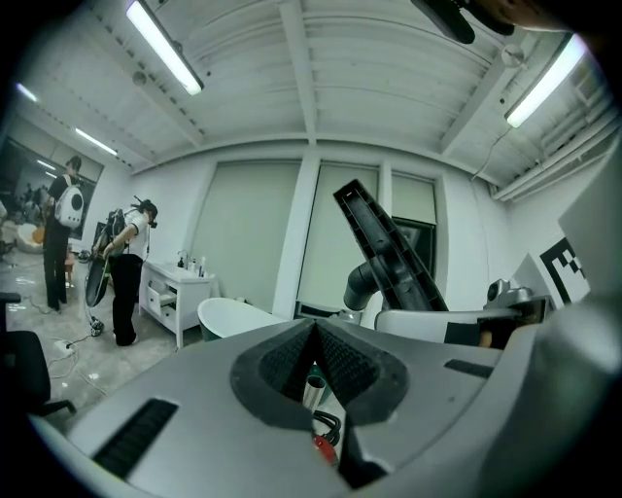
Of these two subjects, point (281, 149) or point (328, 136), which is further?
point (281, 149)

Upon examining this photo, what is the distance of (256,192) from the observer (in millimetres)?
1893

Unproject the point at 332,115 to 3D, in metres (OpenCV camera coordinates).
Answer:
(0.233, -1.575, 1.397)

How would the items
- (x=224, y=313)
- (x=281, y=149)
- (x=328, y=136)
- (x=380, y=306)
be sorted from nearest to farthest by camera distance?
(x=224, y=313) < (x=380, y=306) < (x=328, y=136) < (x=281, y=149)

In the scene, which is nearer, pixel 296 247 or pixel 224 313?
pixel 224 313

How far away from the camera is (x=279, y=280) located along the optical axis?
1.51 metres

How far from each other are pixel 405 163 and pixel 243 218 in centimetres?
224.4

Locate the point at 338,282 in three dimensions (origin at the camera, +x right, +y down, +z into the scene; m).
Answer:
(0.284, 0.399, 1.600)

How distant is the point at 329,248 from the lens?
1.67 meters

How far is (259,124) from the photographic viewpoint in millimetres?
1612

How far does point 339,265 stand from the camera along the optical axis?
162.9cm

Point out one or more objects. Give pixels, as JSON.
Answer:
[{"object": "silver tube", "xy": [314, 389]}, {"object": "red fitting", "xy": [326, 448]}]

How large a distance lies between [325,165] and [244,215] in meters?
1.28

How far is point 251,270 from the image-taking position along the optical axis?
1.72m

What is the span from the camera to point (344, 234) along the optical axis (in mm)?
1676

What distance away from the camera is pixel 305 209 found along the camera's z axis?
1618mm

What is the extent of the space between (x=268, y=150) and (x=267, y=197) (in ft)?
2.31

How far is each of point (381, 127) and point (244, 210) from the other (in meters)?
2.07
